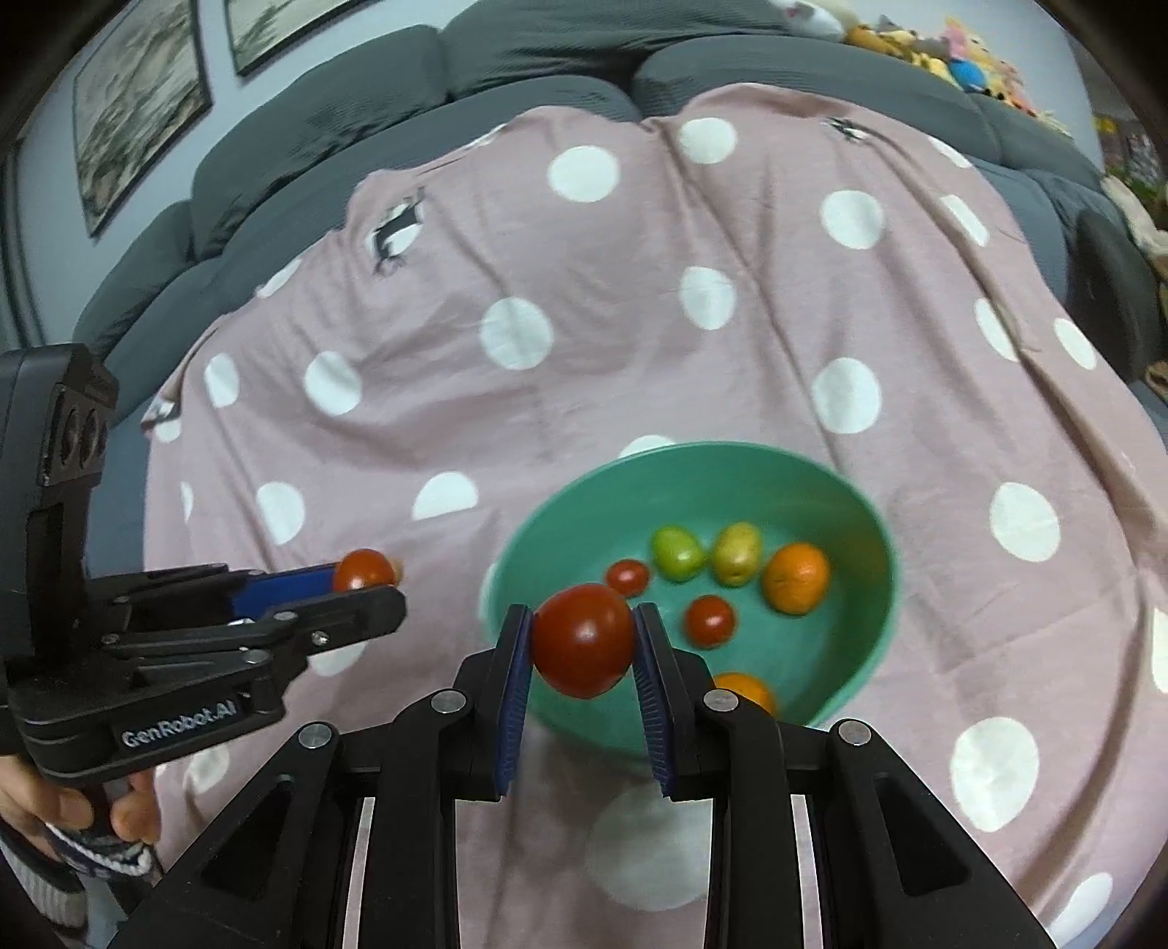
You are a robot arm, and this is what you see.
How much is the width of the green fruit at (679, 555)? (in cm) 3.3
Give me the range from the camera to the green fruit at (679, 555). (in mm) 285
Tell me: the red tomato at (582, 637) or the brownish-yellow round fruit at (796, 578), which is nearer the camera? red tomato
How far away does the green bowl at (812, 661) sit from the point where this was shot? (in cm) 21.7
